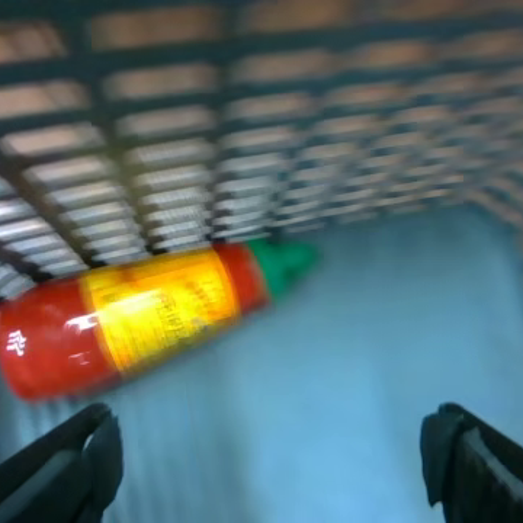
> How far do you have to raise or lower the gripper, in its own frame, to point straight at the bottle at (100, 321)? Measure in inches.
2.2 in down
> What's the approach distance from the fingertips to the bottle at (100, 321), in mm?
125 mm
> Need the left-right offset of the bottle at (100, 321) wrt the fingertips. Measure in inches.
3.4 in to the left
